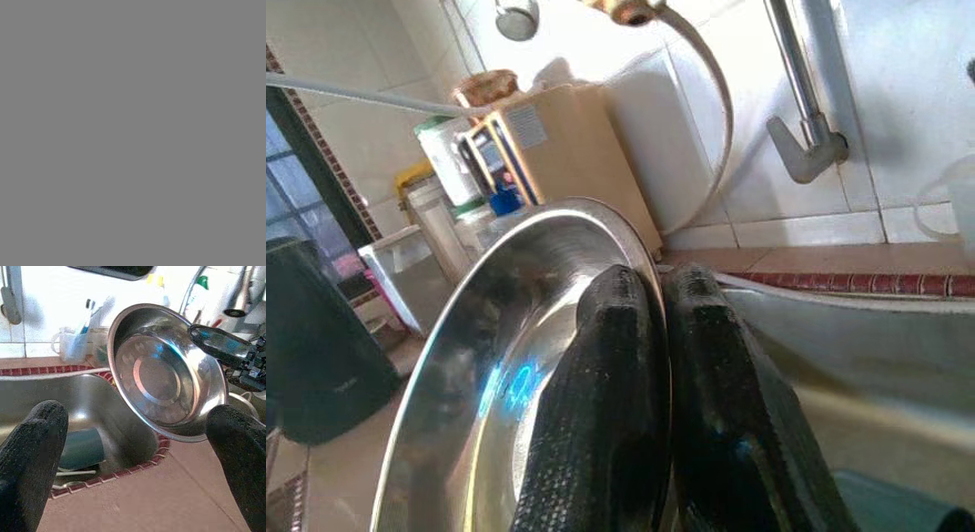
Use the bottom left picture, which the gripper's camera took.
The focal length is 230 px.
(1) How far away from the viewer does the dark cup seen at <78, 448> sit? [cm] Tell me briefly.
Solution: The depth of the dark cup seen at <78, 448> is 43.8 centimetres.
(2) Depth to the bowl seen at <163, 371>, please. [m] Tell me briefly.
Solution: Relative to the camera, the bowl seen at <163, 371> sits at a depth of 0.244 metres.
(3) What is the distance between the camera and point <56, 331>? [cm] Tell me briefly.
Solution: Point <56, 331> sits 54.4 centimetres from the camera.
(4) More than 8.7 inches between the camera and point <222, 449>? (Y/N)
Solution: N
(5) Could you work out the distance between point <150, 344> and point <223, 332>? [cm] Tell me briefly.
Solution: The distance of point <150, 344> from point <223, 332> is about 8.2 centimetres.
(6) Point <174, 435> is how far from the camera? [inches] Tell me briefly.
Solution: Relative to the camera, point <174, 435> sits at a depth of 7.1 inches.
